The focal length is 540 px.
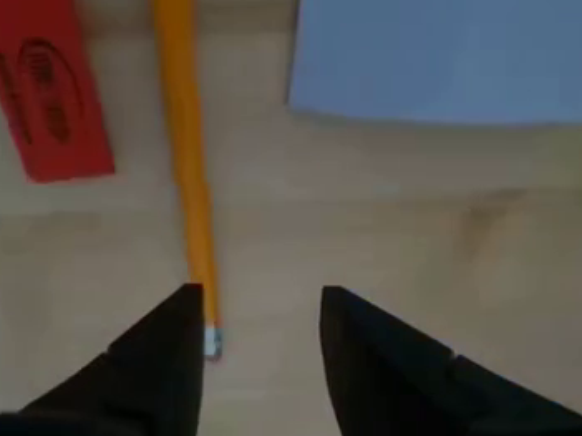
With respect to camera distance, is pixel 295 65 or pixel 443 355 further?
pixel 295 65

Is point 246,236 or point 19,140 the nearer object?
point 19,140

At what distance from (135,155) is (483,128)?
0.085 metres

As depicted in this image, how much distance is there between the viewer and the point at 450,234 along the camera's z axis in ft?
0.524

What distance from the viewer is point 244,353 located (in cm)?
18.2

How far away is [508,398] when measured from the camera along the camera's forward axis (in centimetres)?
6.7

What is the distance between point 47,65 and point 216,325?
0.095m

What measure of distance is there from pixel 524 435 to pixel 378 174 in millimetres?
96

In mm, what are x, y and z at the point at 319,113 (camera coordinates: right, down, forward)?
(6, -24, 128)

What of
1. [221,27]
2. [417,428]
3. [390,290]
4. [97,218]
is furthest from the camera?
[390,290]

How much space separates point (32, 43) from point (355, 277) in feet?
0.358

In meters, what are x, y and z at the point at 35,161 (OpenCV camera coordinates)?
(-0.058, -0.013, 0.116)

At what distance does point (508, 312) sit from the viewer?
188 mm

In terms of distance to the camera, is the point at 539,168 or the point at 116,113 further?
the point at 539,168

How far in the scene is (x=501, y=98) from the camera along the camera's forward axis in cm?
13.2

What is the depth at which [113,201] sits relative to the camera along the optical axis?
0.133m

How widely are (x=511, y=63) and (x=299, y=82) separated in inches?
1.87

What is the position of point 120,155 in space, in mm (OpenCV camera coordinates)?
(-41, -15, 125)

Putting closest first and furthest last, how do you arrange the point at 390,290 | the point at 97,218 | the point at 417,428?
the point at 417,428, the point at 97,218, the point at 390,290

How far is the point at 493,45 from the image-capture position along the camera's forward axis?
0.123 meters

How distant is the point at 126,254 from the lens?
0.477 ft

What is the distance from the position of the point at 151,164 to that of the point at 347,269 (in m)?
0.067

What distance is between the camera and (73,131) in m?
0.114
